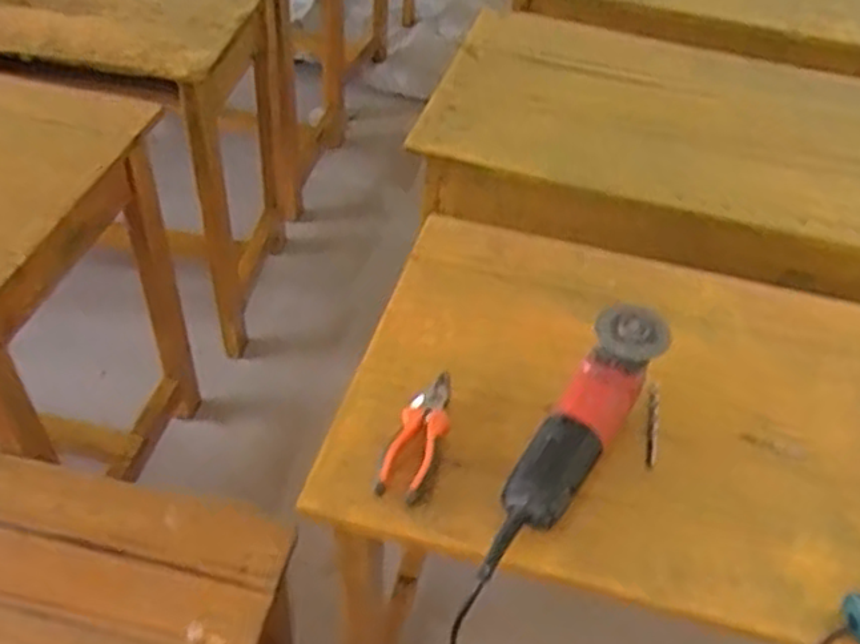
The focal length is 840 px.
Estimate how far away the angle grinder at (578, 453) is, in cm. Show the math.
Edges: (647, 308), (485, 582)
Real size parallel to the image plane: about 30.8 cm
Size in pixels = sqrt((647 - 485)^2 + (582 - 308)^2) = 318 px
Depth = focal length * real size / size in pixels = 840 * 30.8 / 318 = 81.4 cm
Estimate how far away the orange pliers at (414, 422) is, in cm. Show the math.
Edges: (449, 375), (405, 499)
Real size parallel to the image plane: about 13.1 cm
Size in pixels = sqrt((449 - 405)^2 + (499 - 375)^2) = 132 px
Depth = focal length * real size / size in pixels = 840 * 13.1 / 132 = 83.4 cm
